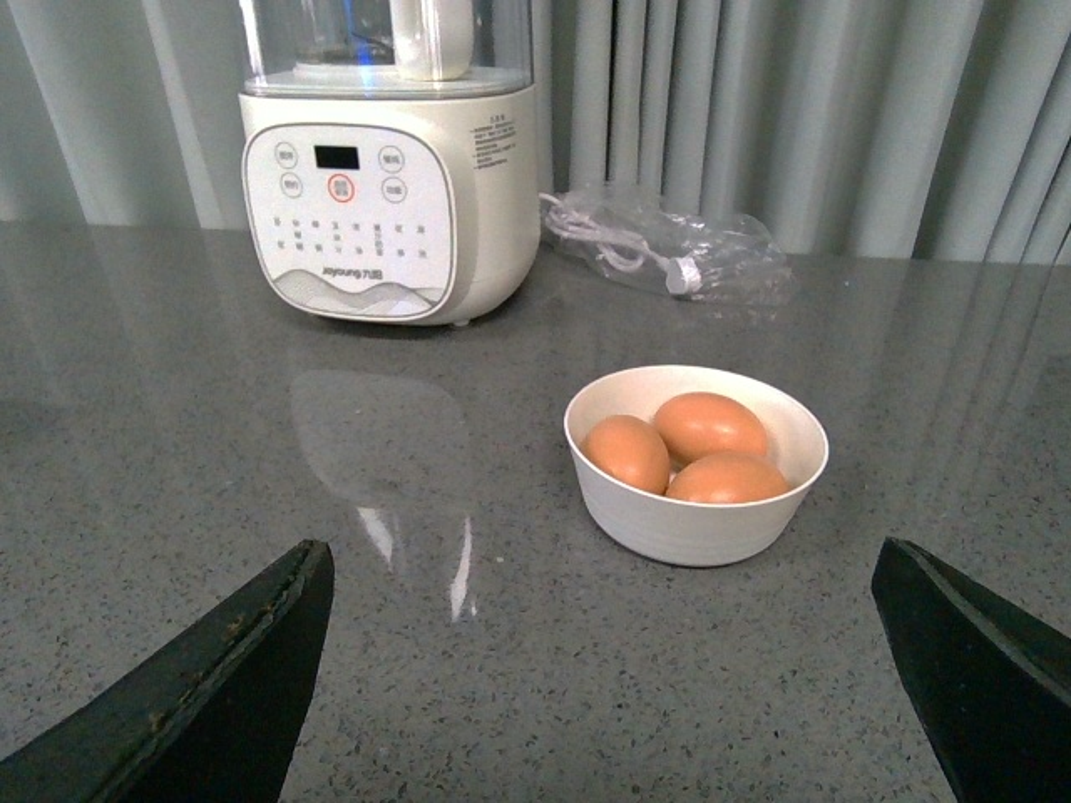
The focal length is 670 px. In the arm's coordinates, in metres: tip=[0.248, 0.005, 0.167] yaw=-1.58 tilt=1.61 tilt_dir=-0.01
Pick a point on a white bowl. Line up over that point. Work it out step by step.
White bowl: at (695, 521)
Where the gripper would land: below the image
Offset right in the image ≈ 0.051 m
Offset up in the image ≈ 0.135 m
Image right, in the arm's axes = (cos(yaw), sin(yaw)) = (cos(-1.58), sin(-1.58)) = (-0.009, -1.000)
Image up, in the arm's axes = (-sin(yaw), cos(yaw)) = (1.000, -0.009)
Move = offset right * image right + offset up * image up = 0.051 * (-0.009, -1.000) + 0.135 * (1.000, -0.009) = (0.135, -0.052) m
Goal = tip + move = (0.248, 0.005) + (0.135, -0.052) = (0.383, -0.047) m
Distance to move = sqrt(0.135^2 + (-0.052)^2) = 0.145 m
Already lined up (within 0.02 m)? 0.145 >= 0.02, so no
